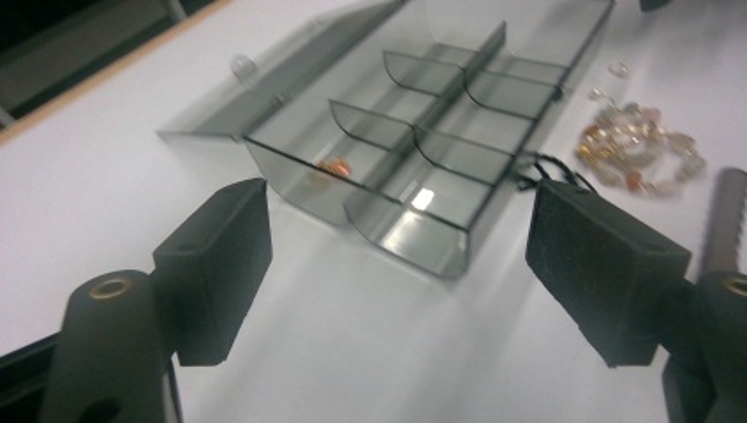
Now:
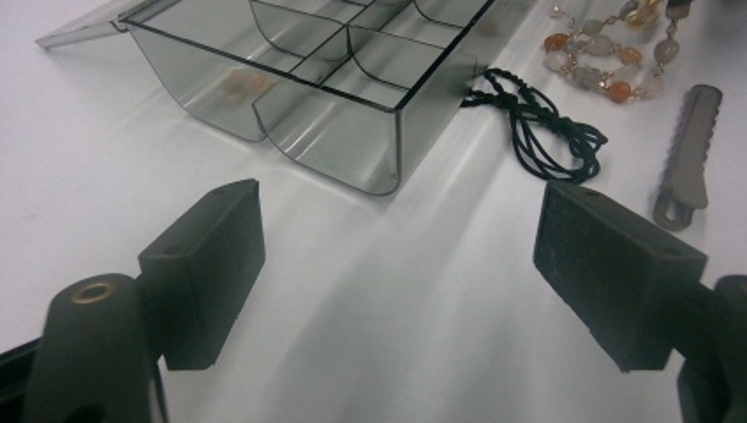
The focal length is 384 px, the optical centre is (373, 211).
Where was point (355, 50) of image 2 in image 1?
[419, 142]
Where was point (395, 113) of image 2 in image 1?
[467, 232]
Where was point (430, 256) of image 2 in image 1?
[493, 332]
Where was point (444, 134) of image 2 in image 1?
[500, 218]
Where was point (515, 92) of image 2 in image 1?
[561, 176]
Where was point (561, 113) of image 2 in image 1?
[603, 197]
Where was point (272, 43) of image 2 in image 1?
[345, 131]
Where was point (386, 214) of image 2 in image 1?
[454, 293]
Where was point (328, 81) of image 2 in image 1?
[398, 171]
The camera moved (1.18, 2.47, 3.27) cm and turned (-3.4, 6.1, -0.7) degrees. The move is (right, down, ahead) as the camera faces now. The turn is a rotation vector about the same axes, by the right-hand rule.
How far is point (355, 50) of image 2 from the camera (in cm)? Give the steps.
Same point in image 1: (419, 142)
Lens distortion: small
Corrected for the turn = (419, 142) rotated by (3.4, -6.1, 0.7) degrees = (379, 119)
Parallax in y = 119 − 50 = 69 px
Pixels from centre = 119 − 211 = -92 px
Depth = (focal length × move down − pixels from centre × move ahead) ÷ parallax = (384 × 2.47 − (-92) × 3.27) ÷ 69 = (948.48 − (-300.84)) ÷ 69 = 1249.32 ÷ 69 = 18.1 cm
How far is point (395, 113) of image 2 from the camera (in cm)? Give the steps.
Same point in image 1: (467, 232)
Lens distortion: small
Corrected for the turn = (467, 232) rotated by (3.4, -6.1, 0.7) degrees = (424, 210)
Parallax in y = 210 − 113 = 97 px
Pixels from centre = 210 − 211 = -1 px
Depth = (focal length × move down − pixels from centre × move ahead) ÷ parallax = (384 × 2.47 − (-1) × 3.27) ÷ 97 = (948.48 − (-3.27)) ÷ 97 = 951.75 ÷ 97 = 9.8 cm
